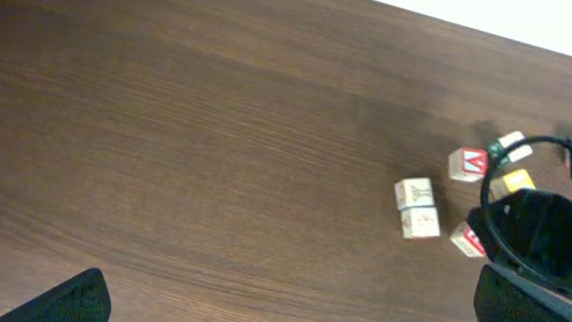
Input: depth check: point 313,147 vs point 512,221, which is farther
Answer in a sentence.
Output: Seen from the camera, of point 313,147 and point 512,221 the further one is point 313,147.
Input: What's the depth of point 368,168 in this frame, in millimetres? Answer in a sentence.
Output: The camera is separated from point 368,168 by 444 mm.
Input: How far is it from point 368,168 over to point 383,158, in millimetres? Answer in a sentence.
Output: The vector from point 368,168 to point 383,158 has a length of 24 mm.
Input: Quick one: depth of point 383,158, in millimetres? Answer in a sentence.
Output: The z-distance from the camera to point 383,158 is 449 mm.
